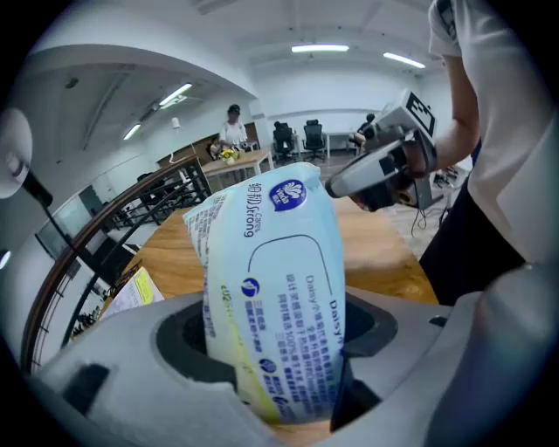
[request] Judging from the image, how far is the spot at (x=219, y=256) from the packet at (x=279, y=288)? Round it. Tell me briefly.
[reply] Roughly 4 centimetres in a straight line.
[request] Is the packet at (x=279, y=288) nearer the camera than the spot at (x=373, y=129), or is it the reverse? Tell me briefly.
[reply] That would be the packet at (x=279, y=288).
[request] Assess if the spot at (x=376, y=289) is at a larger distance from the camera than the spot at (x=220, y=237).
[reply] yes
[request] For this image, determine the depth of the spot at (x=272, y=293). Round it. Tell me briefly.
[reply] Looks like 6 centimetres.
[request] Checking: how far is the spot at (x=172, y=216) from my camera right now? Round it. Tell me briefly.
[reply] Somewhere near 61 centimetres.
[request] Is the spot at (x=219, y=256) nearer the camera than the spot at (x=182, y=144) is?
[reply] yes
